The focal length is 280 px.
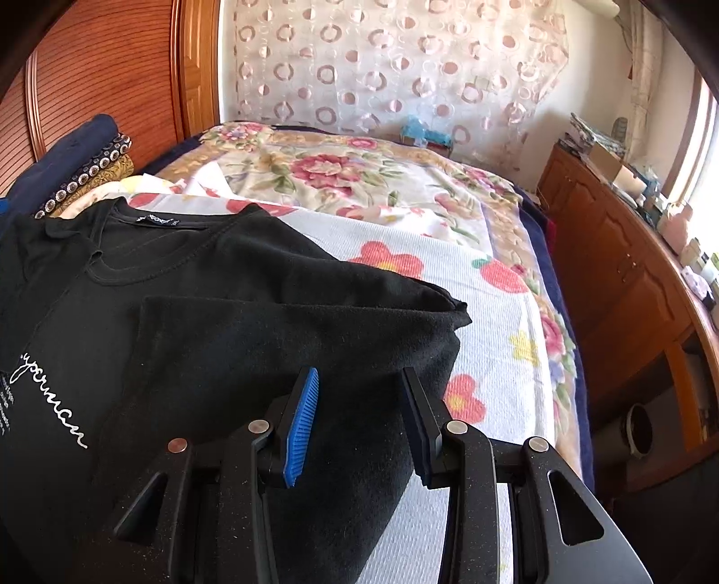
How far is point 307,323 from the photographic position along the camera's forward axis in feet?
0.422

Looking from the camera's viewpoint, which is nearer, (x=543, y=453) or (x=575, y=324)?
(x=543, y=453)

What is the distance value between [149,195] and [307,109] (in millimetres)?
1762

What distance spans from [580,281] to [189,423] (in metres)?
1.470

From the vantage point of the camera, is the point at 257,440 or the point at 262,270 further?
the point at 262,270

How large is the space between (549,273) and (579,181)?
97.0 centimetres

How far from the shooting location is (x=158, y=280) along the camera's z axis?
0.483 feet

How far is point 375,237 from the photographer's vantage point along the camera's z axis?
0.633 ft

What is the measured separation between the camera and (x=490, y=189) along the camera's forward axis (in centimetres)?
90.0

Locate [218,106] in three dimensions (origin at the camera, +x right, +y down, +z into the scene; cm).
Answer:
(-107.3, -153.0, 151.9)

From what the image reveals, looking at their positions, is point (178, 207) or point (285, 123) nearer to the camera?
point (178, 207)

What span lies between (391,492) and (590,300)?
1324 mm

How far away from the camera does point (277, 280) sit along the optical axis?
0.150 metres

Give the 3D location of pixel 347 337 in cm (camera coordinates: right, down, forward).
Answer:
(-0.5, 1.4, 12.3)

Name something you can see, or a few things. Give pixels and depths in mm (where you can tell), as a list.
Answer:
- dark pot (638, 431)
- T-shirt (270, 324): 128 mm

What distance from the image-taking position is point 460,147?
1474 millimetres

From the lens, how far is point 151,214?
0.193 m

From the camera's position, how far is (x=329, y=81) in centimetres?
133.7
